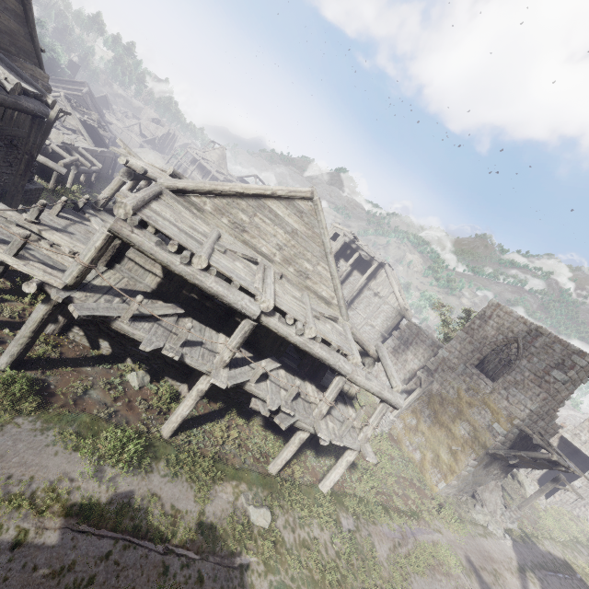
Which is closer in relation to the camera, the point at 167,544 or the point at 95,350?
the point at 167,544

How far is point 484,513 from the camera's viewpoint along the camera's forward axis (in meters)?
18.3

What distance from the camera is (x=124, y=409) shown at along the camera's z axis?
9242 mm

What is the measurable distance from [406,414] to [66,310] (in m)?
20.4

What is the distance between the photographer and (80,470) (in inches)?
268

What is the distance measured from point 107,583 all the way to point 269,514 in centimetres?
447

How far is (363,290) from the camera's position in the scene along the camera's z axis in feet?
108

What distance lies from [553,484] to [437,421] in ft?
27.8

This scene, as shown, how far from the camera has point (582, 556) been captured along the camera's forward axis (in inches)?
856

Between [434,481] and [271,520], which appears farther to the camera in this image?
[434,481]

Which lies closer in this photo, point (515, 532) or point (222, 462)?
point (222, 462)

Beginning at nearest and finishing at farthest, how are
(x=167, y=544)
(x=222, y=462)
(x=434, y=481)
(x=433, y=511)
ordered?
(x=167, y=544) < (x=222, y=462) < (x=433, y=511) < (x=434, y=481)

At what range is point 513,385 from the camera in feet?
55.3

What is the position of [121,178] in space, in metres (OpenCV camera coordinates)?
(-7.69, -5.16, 13.05)

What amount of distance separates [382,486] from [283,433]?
637 cm

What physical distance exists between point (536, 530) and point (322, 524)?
71.1ft

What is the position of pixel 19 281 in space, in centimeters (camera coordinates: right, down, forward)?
(-971, -47, 1041)

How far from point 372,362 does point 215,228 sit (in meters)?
9.06

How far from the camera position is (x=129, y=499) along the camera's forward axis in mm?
7086

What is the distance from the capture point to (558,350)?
16125mm

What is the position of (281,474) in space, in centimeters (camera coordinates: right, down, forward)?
(-52, 699, 1144)

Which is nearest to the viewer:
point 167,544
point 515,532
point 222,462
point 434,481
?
point 167,544

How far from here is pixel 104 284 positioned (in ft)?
28.7
